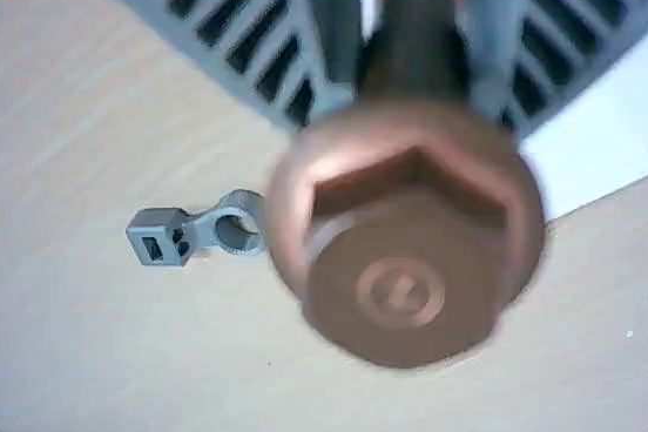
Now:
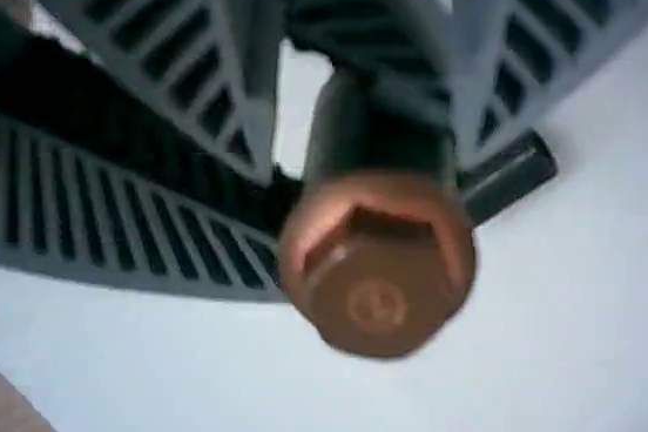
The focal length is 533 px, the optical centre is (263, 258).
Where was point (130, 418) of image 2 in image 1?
out of view
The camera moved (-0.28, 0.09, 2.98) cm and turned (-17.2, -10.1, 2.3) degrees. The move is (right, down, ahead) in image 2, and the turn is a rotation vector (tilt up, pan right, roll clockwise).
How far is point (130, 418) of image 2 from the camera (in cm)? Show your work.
In image 1: out of view, so can't triangulate
Estimated depth ~ 29.5 cm
